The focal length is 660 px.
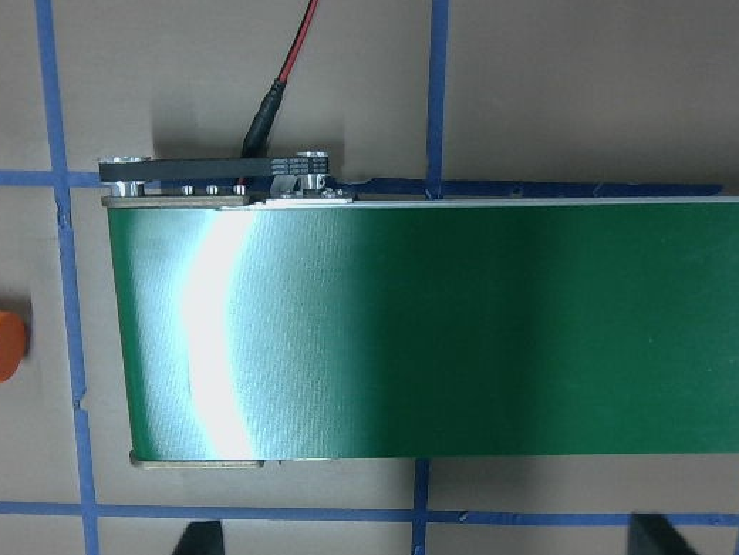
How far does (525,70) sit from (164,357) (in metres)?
0.278

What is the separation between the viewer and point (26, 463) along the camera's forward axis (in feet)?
1.545

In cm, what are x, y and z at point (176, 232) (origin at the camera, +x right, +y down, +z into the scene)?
(-10.5, -2.4, 36.1)

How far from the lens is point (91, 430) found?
465 millimetres

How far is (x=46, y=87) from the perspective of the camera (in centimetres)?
41.3

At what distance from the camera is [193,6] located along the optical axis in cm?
40.2

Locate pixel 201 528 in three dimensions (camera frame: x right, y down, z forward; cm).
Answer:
(-3.6, 5.3, 13.9)

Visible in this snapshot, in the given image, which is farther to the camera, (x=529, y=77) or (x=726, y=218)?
(x=529, y=77)

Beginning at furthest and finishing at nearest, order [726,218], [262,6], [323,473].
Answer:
1. [323,473]
2. [262,6]
3. [726,218]

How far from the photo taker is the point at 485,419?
38.4cm

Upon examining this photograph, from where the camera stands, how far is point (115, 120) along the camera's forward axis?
0.417 meters

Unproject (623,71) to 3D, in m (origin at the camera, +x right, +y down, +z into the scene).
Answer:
(0.157, -0.127, 0.412)

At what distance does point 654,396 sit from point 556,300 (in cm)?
8.3

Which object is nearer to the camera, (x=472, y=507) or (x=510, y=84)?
(x=510, y=84)

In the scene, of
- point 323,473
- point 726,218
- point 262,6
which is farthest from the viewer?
point 323,473

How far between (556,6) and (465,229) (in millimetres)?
156

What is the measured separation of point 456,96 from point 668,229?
5.88 inches

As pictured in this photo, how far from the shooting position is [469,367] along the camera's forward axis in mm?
378

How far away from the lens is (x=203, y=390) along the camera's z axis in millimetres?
381

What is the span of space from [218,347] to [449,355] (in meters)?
0.132

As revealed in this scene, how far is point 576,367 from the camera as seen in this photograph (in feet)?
1.240

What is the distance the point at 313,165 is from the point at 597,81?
0.609 ft
